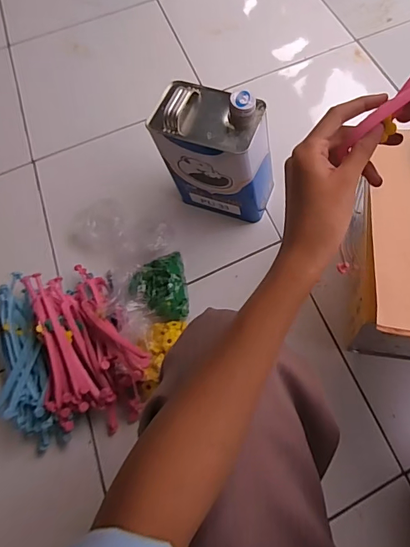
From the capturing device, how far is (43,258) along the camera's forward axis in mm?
836

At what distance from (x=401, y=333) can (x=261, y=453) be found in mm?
209

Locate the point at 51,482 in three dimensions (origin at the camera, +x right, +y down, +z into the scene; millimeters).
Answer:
(-203, 276, 713)

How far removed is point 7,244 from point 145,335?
1.118ft

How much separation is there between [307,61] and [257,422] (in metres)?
0.82

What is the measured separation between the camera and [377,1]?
0.87 meters

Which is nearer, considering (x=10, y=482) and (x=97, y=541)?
(x=97, y=541)

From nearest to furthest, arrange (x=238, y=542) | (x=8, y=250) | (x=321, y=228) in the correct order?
(x=321, y=228) < (x=238, y=542) < (x=8, y=250)

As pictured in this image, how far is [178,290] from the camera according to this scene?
0.73m

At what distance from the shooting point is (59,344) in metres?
0.68

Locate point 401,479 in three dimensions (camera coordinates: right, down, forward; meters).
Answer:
(0.283, 0.280, 0.621)

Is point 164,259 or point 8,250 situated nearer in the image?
point 164,259

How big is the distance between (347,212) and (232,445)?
16.8 cm

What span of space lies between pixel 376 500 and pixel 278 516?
349mm

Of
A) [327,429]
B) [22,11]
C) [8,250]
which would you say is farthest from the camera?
[22,11]

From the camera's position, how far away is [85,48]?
0.98 metres

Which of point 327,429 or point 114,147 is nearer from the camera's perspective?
point 327,429

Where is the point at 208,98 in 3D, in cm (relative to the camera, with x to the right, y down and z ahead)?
(0.5, -27.7, 61.2)

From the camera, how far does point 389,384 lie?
0.65m

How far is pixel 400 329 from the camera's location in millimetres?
445

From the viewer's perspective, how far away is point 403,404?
2.105 feet

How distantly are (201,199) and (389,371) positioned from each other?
1.424ft

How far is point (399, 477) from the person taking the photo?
62.2 cm
